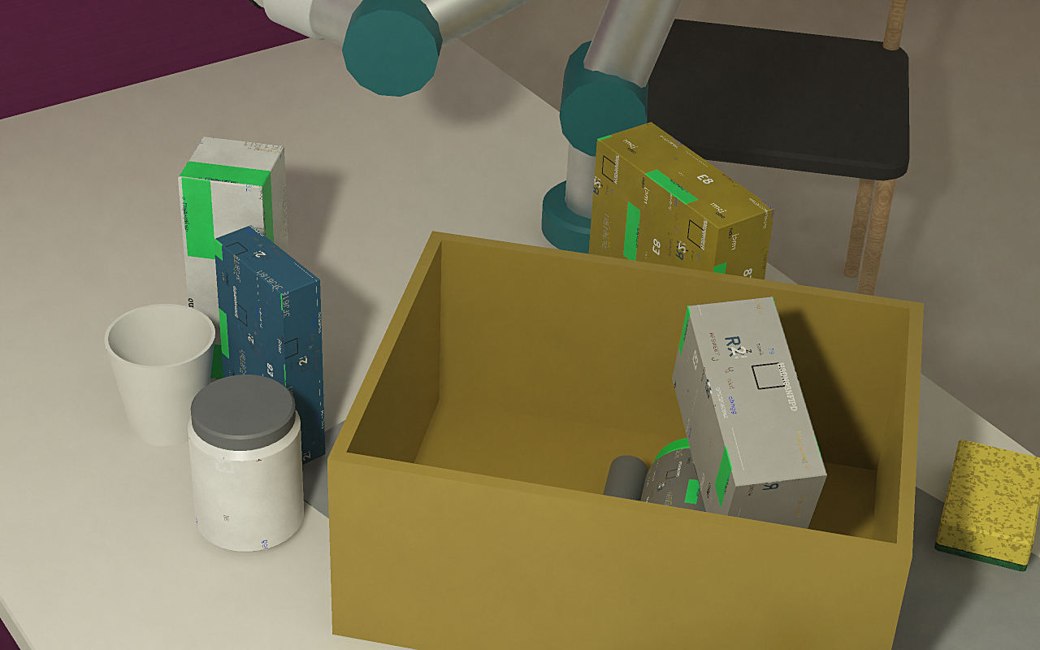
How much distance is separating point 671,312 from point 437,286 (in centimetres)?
19.3

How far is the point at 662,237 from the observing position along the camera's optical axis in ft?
5.032

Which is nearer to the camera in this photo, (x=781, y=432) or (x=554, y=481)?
(x=781, y=432)

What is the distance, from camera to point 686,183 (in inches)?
59.71

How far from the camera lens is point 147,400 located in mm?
1485

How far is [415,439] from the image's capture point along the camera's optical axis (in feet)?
4.930

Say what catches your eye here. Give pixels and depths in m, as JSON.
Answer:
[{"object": "box", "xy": [272, 324], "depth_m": 1.428}]

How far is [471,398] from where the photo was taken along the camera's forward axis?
1.572m

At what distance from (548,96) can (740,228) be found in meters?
2.368

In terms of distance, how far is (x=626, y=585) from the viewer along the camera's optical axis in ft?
4.146

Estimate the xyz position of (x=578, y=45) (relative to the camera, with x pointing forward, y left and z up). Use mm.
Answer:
(4000, -128, 614)

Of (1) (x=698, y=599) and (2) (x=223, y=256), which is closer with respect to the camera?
(1) (x=698, y=599)

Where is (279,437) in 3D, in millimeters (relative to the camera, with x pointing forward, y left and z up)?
(1370, 182, -85)

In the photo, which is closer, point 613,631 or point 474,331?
point 613,631

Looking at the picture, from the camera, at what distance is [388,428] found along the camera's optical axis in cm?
139.0

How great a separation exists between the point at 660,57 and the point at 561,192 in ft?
4.007

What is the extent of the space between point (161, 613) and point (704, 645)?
1.342 feet

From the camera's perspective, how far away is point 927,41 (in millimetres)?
4084
